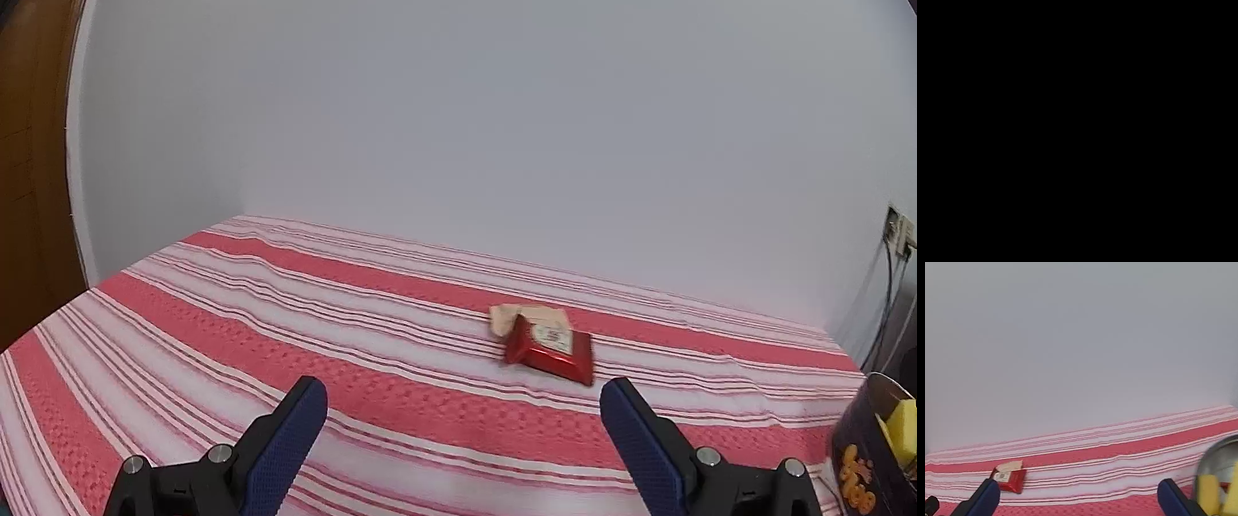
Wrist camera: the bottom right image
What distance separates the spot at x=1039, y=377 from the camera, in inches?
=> About 19.4 inches from the camera.
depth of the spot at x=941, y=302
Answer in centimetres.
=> Roughly 44.2 centimetres from the viewpoint.
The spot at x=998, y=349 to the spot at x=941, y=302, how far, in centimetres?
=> About 28.9 centimetres, straight-line.
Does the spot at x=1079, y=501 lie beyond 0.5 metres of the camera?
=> Nope
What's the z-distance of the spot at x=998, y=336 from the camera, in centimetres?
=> Close to 46.7 centimetres.
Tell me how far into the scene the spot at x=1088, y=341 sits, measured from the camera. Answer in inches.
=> I'd say 18.4 inches.
